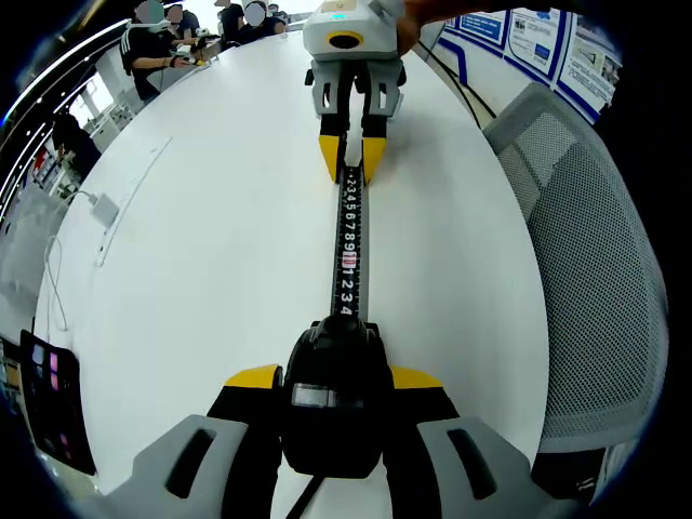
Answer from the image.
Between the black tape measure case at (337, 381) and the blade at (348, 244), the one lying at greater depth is the blade.
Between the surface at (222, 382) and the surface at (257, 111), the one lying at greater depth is the surface at (257, 111).
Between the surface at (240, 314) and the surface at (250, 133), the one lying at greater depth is the surface at (250, 133).
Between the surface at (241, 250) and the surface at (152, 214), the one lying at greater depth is the surface at (152, 214).
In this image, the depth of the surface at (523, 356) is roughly 6 inches.
